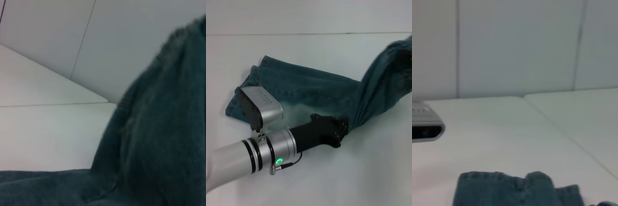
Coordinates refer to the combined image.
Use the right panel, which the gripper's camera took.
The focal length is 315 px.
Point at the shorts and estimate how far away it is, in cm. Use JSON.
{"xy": [516, 190], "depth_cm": 50.8}
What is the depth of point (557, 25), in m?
0.944
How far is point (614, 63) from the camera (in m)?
1.086
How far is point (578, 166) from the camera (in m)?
0.624
